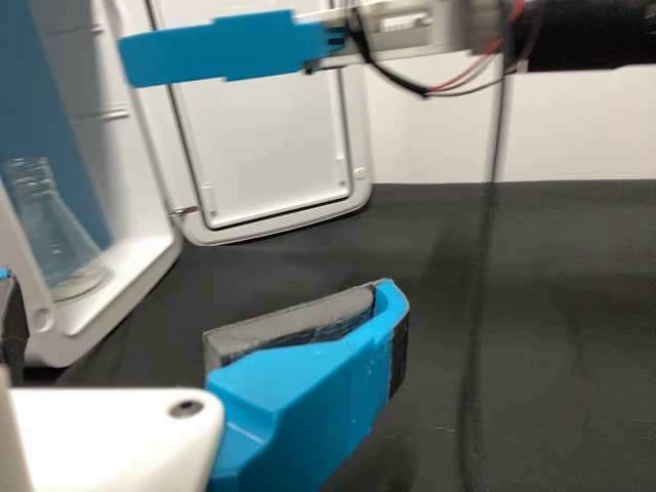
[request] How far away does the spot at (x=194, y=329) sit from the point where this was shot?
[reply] 17.3 inches
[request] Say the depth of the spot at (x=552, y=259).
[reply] 18.5 inches
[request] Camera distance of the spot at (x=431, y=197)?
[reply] 27.0 inches
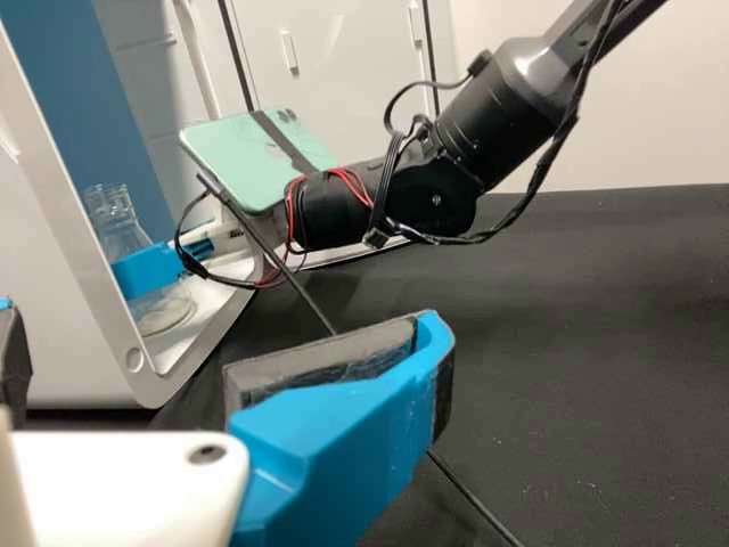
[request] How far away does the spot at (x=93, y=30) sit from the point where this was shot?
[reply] 19.7 inches
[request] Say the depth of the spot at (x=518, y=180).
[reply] 28.9 inches
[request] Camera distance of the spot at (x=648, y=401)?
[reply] 13.2 inches
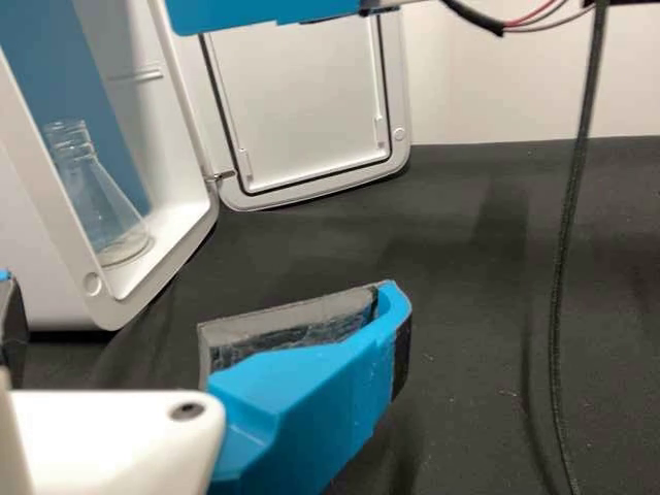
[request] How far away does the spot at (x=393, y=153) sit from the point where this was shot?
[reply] 25.1 inches
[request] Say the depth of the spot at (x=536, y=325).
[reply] 13.2 inches
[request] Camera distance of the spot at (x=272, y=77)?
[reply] 22.1 inches
